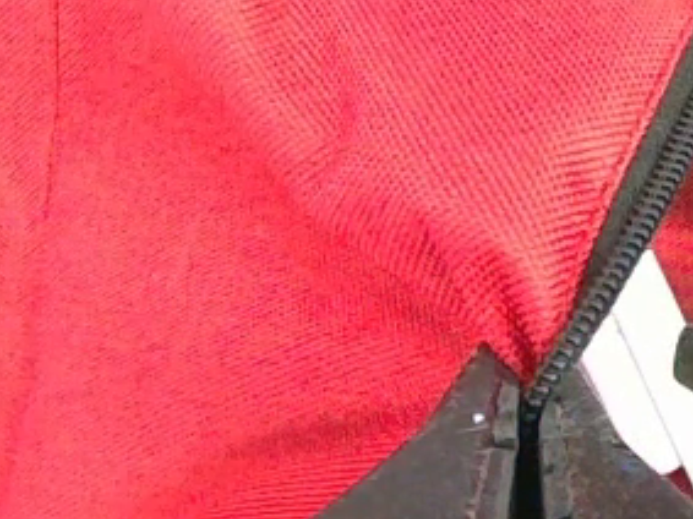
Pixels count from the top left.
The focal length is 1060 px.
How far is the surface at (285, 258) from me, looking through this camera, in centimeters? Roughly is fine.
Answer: 25 cm
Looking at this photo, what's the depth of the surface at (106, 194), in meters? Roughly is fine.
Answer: 0.26 m
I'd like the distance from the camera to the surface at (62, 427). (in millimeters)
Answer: 263 mm
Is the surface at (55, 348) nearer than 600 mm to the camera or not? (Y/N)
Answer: Y
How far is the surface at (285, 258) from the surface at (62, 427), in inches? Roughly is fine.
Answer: 3 in
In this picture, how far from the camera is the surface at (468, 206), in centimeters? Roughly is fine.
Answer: 14 cm
